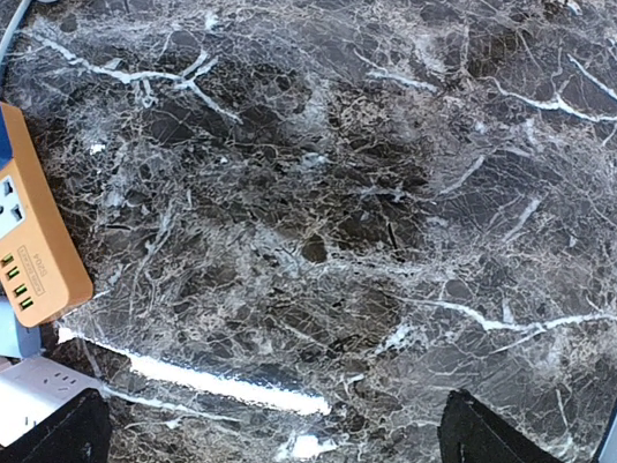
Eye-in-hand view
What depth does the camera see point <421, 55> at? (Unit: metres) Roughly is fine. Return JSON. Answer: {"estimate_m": 0.25}
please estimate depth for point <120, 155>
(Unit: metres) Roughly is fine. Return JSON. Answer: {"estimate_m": 0.24}
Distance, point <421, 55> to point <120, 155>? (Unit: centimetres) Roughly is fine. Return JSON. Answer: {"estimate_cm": 21}
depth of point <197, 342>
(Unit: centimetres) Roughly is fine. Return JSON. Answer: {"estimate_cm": 24}
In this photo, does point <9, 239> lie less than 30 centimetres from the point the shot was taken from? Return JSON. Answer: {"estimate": true}
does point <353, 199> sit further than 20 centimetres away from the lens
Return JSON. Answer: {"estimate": true}
